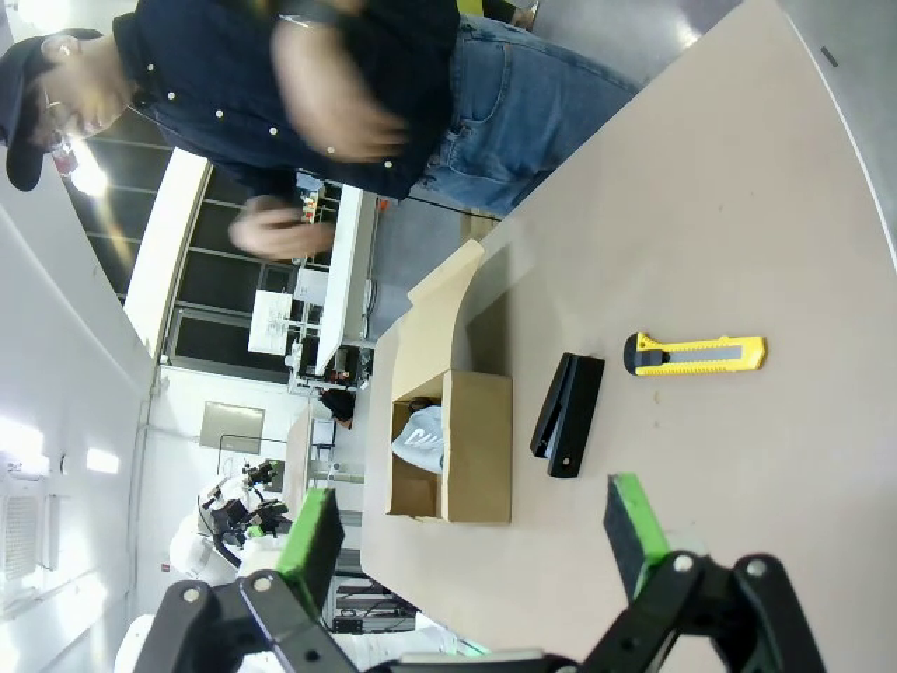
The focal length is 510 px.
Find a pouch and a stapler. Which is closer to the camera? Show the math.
Pouch: pixel (421, 438), depth ≈ 73.0 cm
Stapler: pixel (568, 414), depth ≈ 46.7 cm
Compare the depths: 46.7 < 73.0
Closer: stapler
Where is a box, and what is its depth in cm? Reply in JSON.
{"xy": [473, 450], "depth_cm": 58.9}
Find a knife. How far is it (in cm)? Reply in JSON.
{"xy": [697, 352], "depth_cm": 36.0}
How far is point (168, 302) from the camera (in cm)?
571.6
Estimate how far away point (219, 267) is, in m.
6.190
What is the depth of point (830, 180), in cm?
25.8
